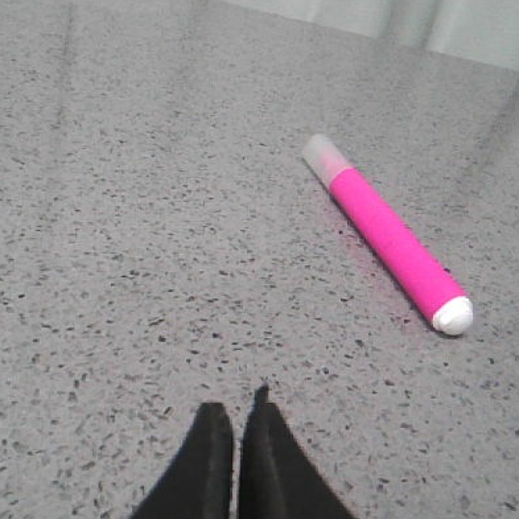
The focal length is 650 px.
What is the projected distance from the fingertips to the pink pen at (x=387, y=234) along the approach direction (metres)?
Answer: 0.149 metres.
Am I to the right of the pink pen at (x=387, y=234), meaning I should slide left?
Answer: No.
